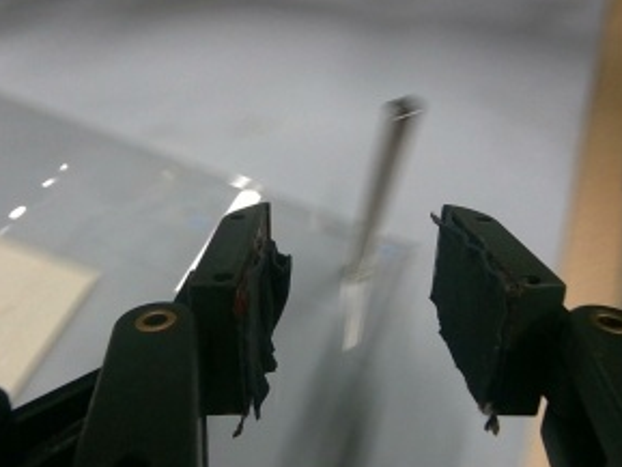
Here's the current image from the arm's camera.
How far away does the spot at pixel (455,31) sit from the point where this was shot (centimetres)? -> That's 23.8cm.
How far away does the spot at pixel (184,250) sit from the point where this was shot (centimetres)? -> That's 15.8cm.
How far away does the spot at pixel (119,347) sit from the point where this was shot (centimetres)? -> That's 6.3cm.
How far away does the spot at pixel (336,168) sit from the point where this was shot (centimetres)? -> That's 18.2cm.
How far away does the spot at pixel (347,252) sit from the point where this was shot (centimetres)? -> That's 16.0cm.
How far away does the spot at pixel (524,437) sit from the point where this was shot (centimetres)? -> That's 12.8cm.
